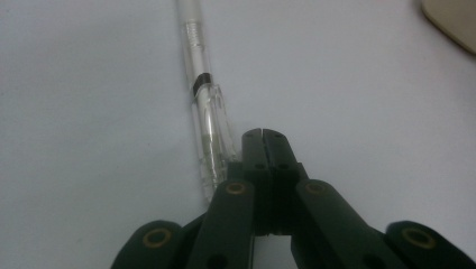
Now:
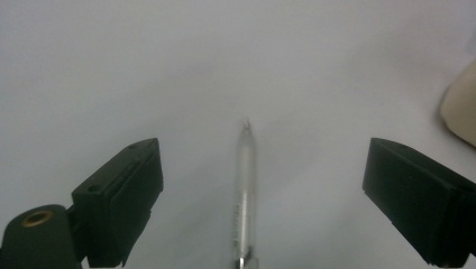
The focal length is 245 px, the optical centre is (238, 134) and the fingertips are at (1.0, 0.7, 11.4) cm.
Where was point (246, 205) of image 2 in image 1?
[196, 35]
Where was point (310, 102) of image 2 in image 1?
out of view
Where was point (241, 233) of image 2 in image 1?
[193, 64]
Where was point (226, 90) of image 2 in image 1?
out of view
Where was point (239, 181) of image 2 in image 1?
[183, 12]
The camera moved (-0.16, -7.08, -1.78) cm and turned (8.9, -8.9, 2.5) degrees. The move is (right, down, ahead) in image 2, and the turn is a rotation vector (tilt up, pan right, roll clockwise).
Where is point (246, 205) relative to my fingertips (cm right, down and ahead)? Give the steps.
In image 1: (196, 35)
Lens distortion: small
Without the rotation = (196, 35) rotated by (-8.9, 8.9, -2.5) degrees = (232, 79)
Shift in y = 79 − 205 = -126 px
Pixels from centre = 79 − 134 = -55 px
Depth = (focal length × move down − pixels from centre × move ahead) / shift = (245 × (-7.08) − (-55) × (-1.78)) / (-126) = (-1734.6 − 97.9) / (-126) = -1832.5 / (-126) = 14.5 cm
Right of the camera = (x − centre x) × depth / focal length = (246 − 238) × 14.5 / 245 = 0.5 cm
Down from the camera = (y − centre y) × depth / focal length = (205 − 134) × 14.5 / 245 = 4.2 cm
Offset = (right, down, depth) − fingertips = (0.5, 4.2, 14.5) − (1.0, 0.7, 11.4) = (-0.5, 3.5, 3.1) cm
Would closing now pinch that exact spot? no
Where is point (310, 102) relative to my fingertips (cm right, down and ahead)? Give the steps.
In image 1: out of view, so can't triangulate
Depth by eye ≈ 19.5 cm
Right of the camera = (x − centre x) × depth / focal length = (310 − 238) × 19.5 / 245 = 5.7 cm
Down from the camera = (y − centre y) × depth / focal length = (102 − 134) × 19.5 / 245 = -2.5 cm
Offset = (right, down, depth) − fingertips = (5.7, -2.5, 19.5) − (1.0, 0.7, 11.4) = (4.7, -3.2, 8.1) cm
Would closing now pinch that exact spot? no
